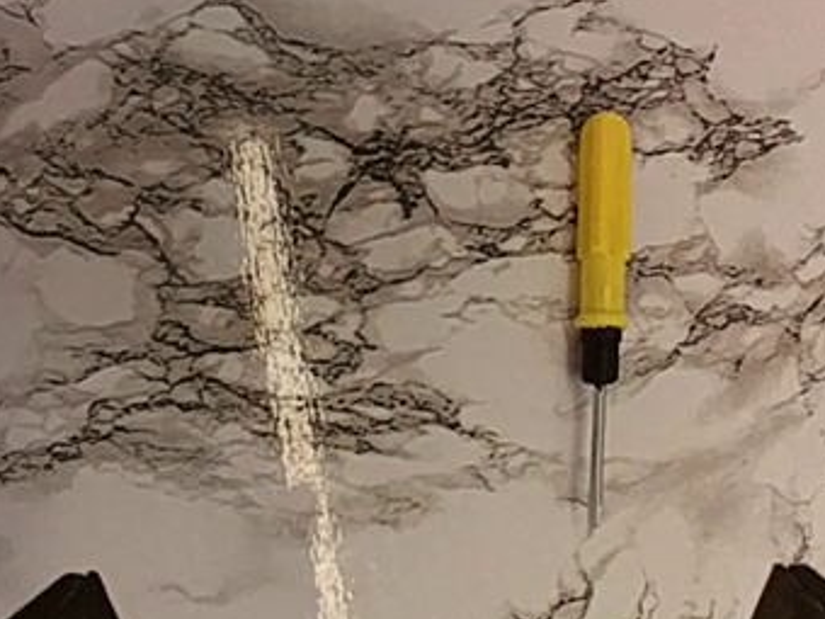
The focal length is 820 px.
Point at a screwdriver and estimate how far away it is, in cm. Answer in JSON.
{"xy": [602, 243], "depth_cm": 27.8}
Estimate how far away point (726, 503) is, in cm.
28.3
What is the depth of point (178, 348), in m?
0.24
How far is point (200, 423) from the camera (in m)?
0.23
